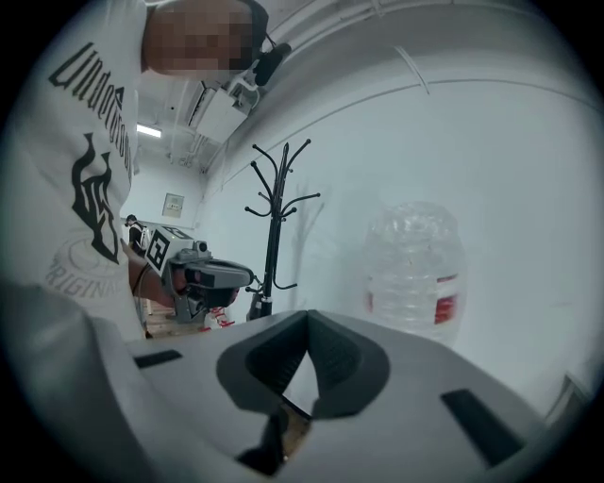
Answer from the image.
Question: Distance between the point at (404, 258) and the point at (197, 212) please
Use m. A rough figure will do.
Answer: 4.41

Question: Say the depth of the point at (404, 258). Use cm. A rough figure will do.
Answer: 27

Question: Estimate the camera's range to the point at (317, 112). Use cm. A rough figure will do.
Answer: 91

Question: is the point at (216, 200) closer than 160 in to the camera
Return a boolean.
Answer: True

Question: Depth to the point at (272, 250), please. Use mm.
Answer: 649

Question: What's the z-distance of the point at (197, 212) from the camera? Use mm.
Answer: 3325

